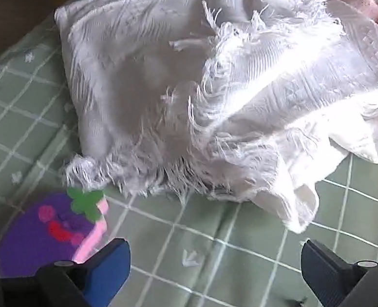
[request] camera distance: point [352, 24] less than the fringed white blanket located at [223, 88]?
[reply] No.
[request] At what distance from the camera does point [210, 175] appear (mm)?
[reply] Looks like 281 mm.
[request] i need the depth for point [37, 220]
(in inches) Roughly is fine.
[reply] The depth is 11 in.
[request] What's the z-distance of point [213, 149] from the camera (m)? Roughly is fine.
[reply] Point [213, 149] sits about 0.26 m away.
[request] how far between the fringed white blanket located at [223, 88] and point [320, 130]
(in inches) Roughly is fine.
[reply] Close to 3 in.
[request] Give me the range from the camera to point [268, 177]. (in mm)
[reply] Depth: 239 mm.
